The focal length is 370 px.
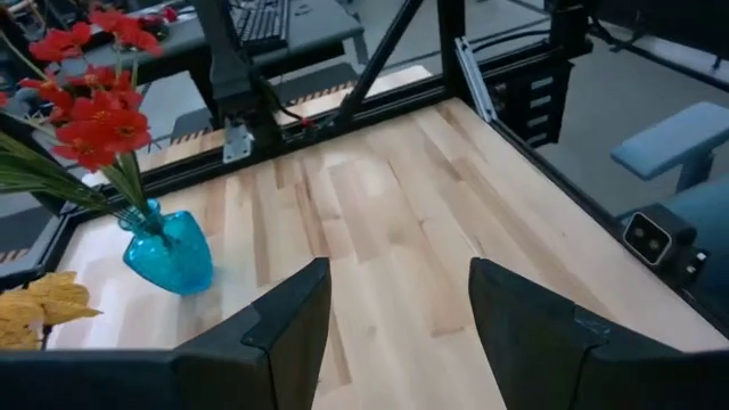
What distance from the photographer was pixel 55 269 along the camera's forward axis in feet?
1.855

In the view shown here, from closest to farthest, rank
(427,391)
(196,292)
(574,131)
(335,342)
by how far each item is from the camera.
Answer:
(427,391)
(335,342)
(196,292)
(574,131)

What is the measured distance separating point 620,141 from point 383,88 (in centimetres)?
163.4

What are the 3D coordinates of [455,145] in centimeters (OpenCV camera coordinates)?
(13.9, -10.0, 58.7)

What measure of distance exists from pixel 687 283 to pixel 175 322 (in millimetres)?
552

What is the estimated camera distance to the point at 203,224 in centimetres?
57.3

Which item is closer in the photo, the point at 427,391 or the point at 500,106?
the point at 427,391

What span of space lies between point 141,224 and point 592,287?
0.481m

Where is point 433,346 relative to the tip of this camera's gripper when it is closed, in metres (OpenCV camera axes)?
(0.054, 0.117, 0.251)

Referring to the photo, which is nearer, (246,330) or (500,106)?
(246,330)

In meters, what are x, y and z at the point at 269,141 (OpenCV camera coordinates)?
(-0.177, -0.120, 0.663)

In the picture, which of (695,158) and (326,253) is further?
(695,158)

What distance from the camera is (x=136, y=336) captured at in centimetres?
44.4

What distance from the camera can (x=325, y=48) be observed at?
91.5 centimetres

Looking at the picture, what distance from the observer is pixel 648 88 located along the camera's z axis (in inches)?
83.11

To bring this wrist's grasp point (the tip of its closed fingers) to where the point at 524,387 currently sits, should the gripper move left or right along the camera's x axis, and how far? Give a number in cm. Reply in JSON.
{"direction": "right", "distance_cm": 2.2}

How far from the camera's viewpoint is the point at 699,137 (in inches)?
28.45

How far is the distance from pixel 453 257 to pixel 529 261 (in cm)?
8.2

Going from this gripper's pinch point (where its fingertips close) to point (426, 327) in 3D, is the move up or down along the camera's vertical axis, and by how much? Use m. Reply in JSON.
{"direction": "down", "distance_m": 0.103}

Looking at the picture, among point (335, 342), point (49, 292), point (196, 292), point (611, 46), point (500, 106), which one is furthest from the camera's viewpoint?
point (611, 46)

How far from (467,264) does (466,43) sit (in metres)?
0.403

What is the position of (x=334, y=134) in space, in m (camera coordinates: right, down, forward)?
(-0.061, -0.134, 0.676)

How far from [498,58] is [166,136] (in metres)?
2.617

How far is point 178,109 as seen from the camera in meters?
2.962

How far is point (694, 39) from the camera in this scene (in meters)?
2.233

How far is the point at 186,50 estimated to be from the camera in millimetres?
832

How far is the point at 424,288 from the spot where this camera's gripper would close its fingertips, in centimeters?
31.3
